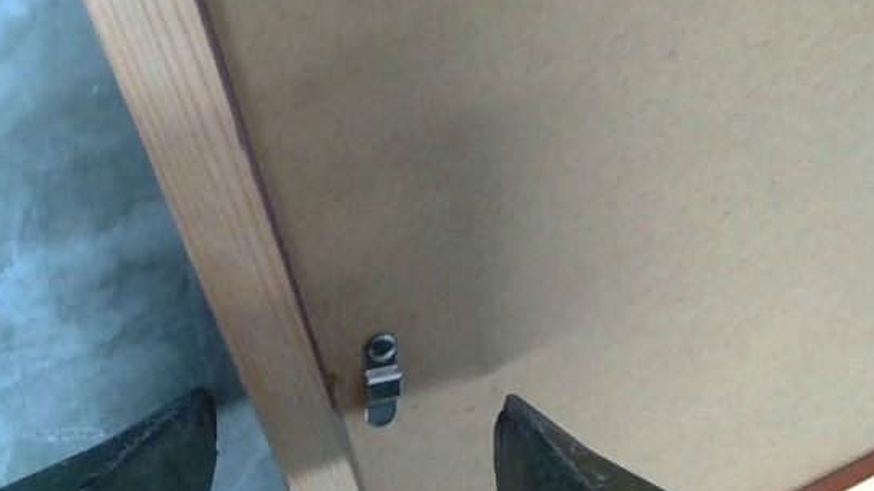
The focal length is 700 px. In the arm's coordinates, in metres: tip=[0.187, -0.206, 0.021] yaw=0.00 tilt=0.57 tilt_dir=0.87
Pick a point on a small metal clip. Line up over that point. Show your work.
Small metal clip: pixel (382, 349)
Spot straight below the gripper: (343, 388)
Gap right in the image ≈ 0.008 m
Gap up in the image ≈ 0.009 m
Image right, in the arm's axes = (cos(yaw), sin(yaw)) = (cos(0.00), sin(0.00)) = (1.000, 0.000)
Image up, in the arm's axes = (-sin(yaw), cos(yaw)) = (0.000, 1.000)
Move = gap right · image right + gap up · image up = 0.008 · (1.000, 0.000) + 0.009 · (0.000, 1.000) = (0.008, 0.009) m
Target = tip + move = (0.187, -0.206) + (0.008, 0.009) = (0.195, -0.197) m
Distance to move = √(0.008² + 0.009²) = 0.012 m
Lined up before the move (within 0.02 m)? 0.012 < 0.02, so yes
